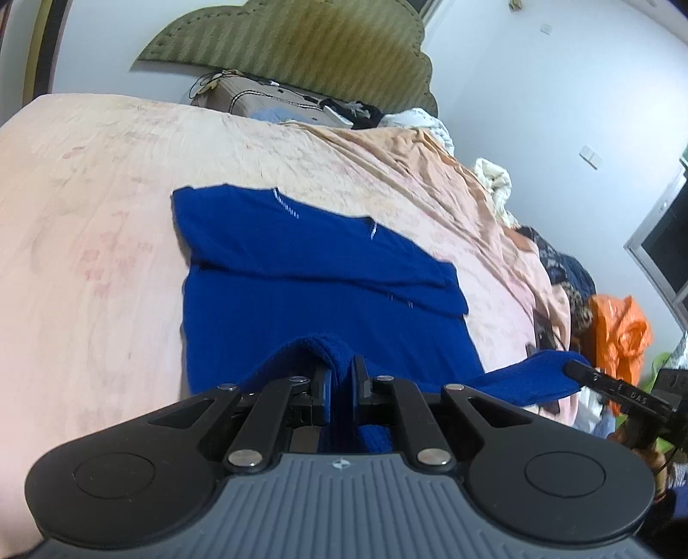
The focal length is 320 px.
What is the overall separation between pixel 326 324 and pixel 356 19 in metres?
1.729

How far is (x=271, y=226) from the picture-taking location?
43.5 cm

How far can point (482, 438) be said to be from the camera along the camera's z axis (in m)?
0.063

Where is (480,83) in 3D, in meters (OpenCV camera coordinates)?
(1.122, -1.610, 2.007)

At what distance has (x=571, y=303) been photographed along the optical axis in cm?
73.6

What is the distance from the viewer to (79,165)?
33.4 centimetres

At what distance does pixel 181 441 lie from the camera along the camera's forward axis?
6.1cm

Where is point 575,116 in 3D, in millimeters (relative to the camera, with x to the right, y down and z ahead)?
(1651, -1185, 1559)

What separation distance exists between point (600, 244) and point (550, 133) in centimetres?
85.1

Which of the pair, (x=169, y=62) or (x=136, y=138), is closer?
(x=136, y=138)

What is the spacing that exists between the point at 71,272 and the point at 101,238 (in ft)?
0.204

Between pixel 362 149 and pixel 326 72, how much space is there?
1.043 metres

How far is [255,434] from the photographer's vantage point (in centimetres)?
6.7

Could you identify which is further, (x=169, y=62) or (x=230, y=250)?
(x=169, y=62)

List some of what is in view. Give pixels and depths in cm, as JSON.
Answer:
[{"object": "blue sweater", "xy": [301, 275], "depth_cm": 39.7}, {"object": "padded olive headboard", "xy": [293, 47], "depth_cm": 127.5}, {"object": "bed", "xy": [86, 215], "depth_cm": 29.1}]

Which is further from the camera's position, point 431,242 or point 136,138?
point 431,242

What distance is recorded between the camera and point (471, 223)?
2.840 feet

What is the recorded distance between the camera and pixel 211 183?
0.456 m
